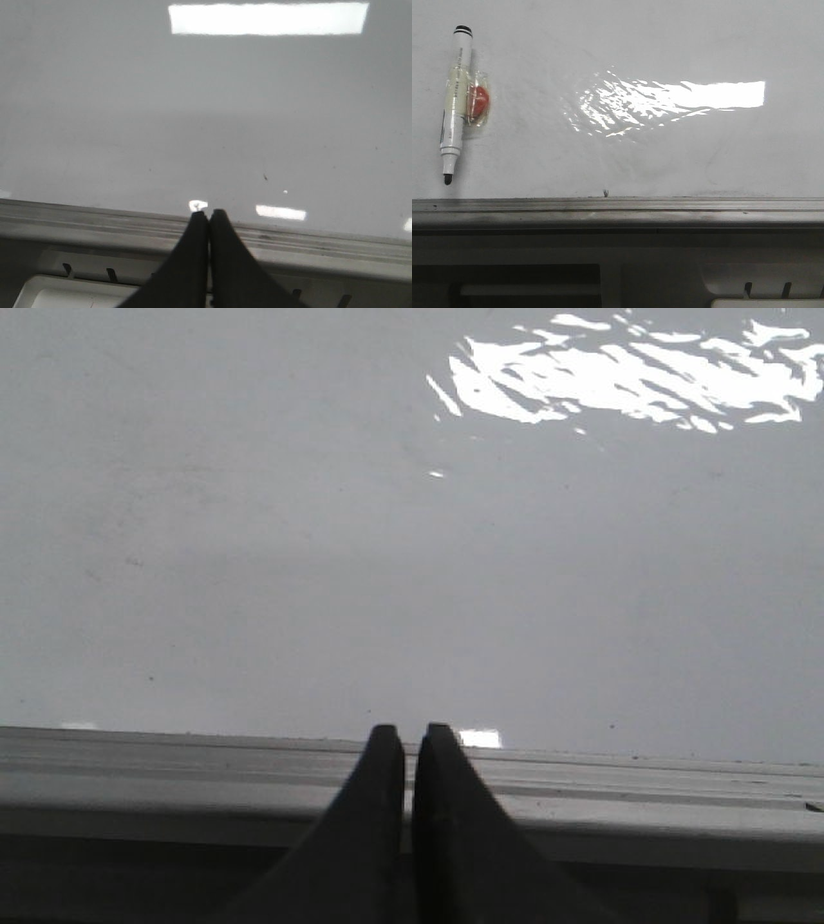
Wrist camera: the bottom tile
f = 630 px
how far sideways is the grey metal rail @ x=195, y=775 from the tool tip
About 2.2 in to the left.
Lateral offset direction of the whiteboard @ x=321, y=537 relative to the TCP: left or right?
Hmm, left.
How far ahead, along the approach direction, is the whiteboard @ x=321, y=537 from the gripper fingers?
Around 2.9 in to go.
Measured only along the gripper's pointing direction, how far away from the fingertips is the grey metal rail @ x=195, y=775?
1.6 in forward.
